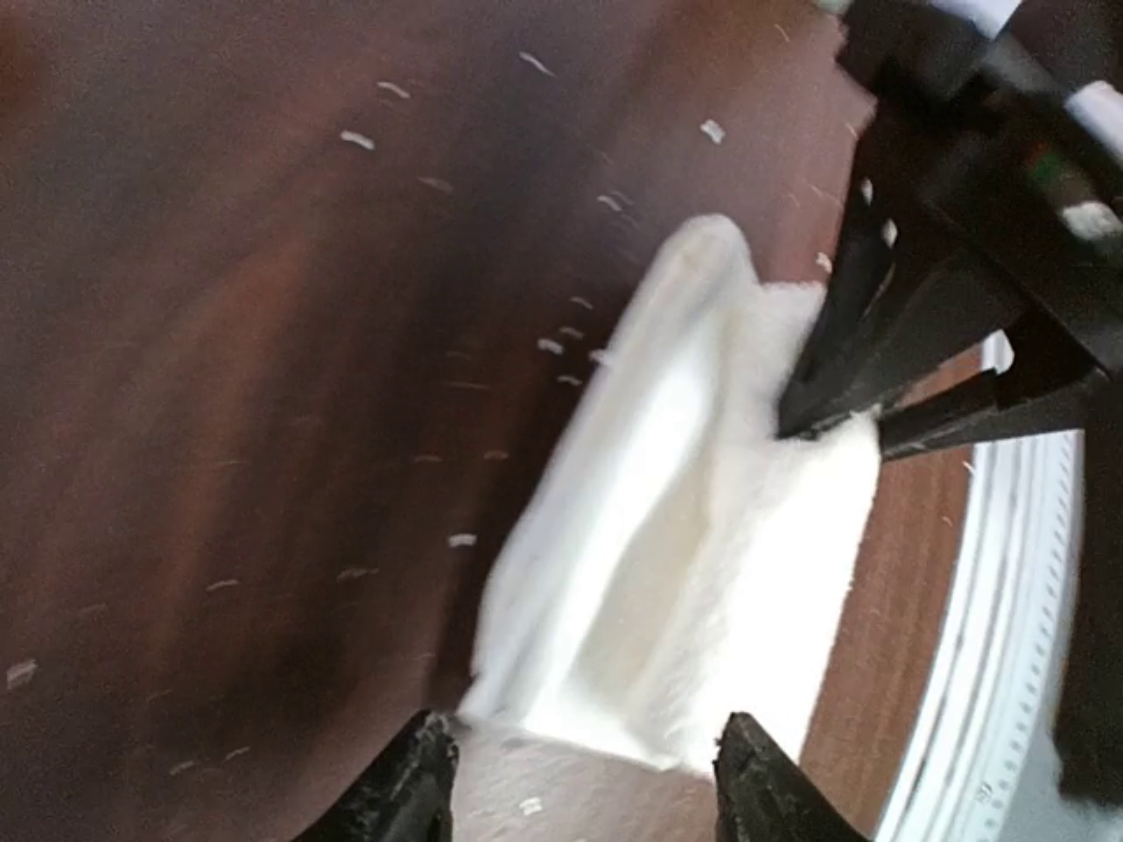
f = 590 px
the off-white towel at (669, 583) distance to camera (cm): 13
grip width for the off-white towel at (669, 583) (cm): 8
